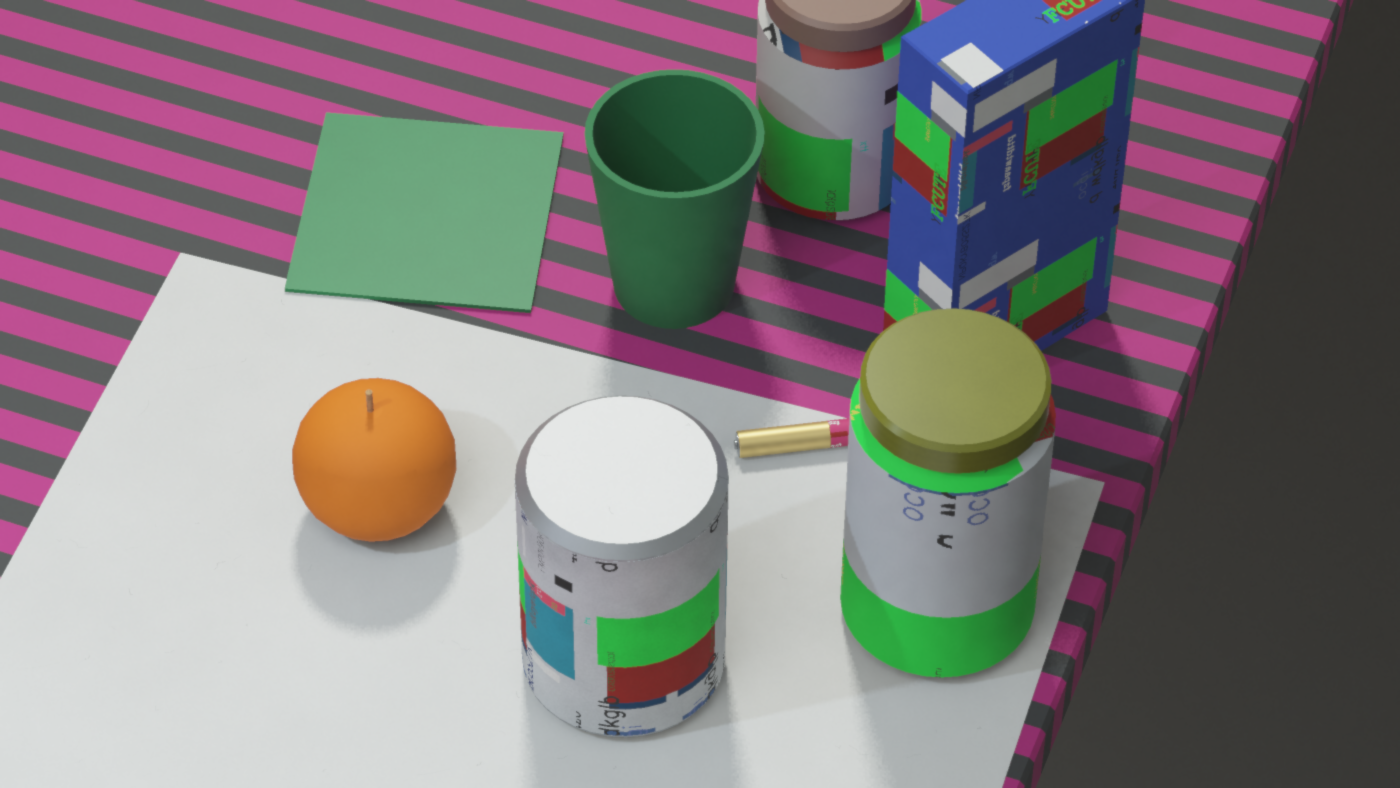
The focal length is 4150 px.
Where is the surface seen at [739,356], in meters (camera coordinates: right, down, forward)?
(0.015, -0.015, 1.612)

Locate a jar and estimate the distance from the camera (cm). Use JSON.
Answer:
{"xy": [946, 492], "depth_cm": 142.3}

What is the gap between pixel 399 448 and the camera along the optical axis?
151.2 centimetres

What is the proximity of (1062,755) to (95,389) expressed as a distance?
1166 millimetres

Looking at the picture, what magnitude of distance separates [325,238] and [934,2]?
28.4 centimetres

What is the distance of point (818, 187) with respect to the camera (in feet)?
5.38

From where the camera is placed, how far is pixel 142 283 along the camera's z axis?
1.63 metres

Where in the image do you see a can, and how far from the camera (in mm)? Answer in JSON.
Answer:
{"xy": [622, 564], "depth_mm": 1411}

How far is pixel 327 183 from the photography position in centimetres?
166.7

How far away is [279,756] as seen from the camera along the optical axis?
148.5cm

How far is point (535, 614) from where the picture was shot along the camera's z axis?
1458mm

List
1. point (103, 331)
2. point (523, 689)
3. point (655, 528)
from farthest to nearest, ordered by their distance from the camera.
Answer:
1. point (103, 331)
2. point (523, 689)
3. point (655, 528)

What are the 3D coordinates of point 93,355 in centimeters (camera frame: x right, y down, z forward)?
(-23.5, -1.5, 161.0)

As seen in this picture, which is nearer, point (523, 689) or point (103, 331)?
point (523, 689)

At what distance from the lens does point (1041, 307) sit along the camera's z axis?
5.224 feet

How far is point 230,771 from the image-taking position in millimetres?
1481

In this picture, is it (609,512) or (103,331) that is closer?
(609,512)

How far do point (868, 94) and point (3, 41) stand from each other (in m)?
0.38

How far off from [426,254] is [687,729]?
25.3 centimetres
